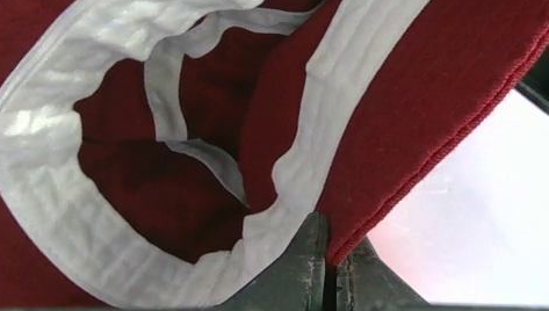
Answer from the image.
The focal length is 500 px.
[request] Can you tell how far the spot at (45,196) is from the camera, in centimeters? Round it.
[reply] ~20 cm.
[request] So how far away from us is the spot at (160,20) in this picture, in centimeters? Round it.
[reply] ~17 cm.
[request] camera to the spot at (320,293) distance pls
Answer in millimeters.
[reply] ~93 mm.
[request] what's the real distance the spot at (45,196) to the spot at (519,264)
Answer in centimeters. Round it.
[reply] ~70 cm.
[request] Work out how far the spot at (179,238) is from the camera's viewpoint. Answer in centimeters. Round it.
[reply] ~22 cm.
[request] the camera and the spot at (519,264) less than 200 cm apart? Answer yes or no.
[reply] Yes.
